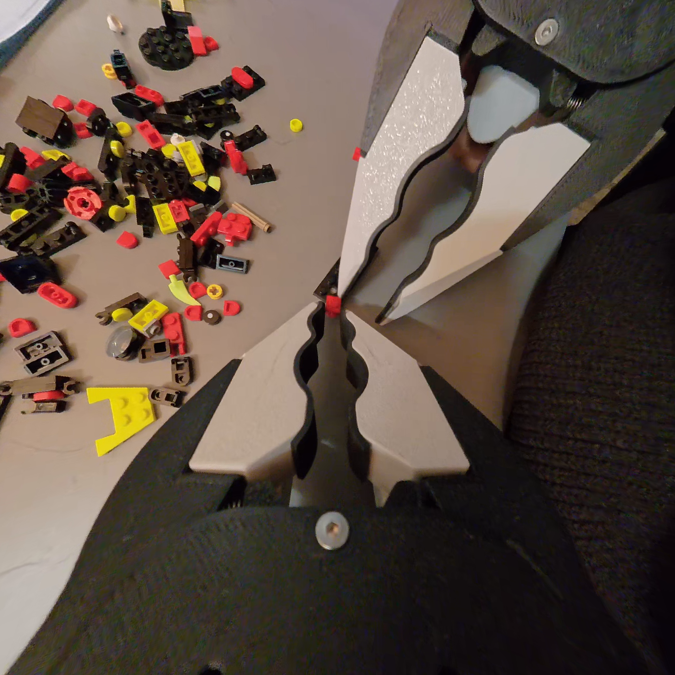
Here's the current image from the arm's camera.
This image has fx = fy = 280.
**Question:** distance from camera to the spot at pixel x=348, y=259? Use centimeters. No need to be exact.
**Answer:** It's about 14cm away.

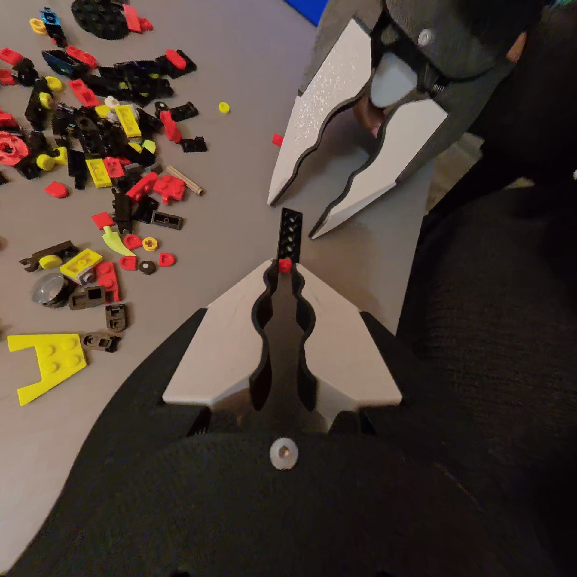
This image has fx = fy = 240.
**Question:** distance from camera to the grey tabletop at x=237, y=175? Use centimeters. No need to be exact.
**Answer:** It's about 18cm away.

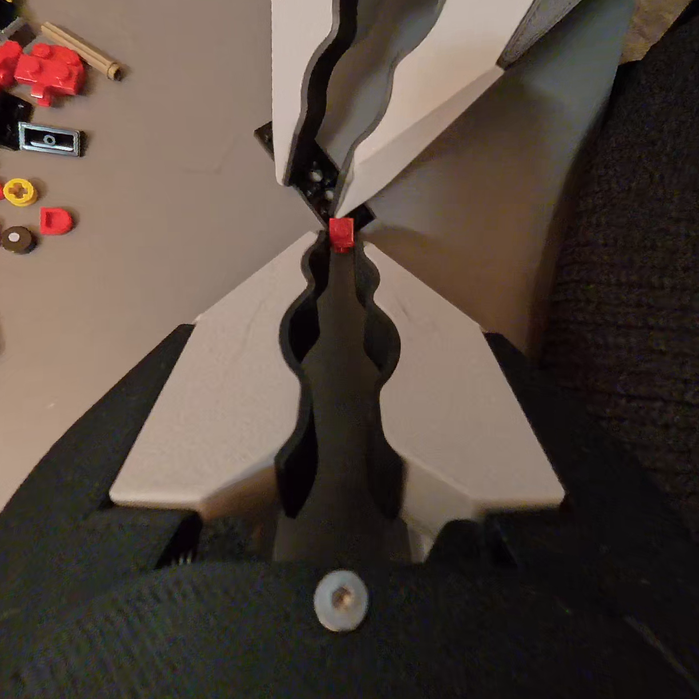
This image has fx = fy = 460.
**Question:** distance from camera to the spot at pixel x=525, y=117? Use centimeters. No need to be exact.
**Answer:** It's about 18cm away.

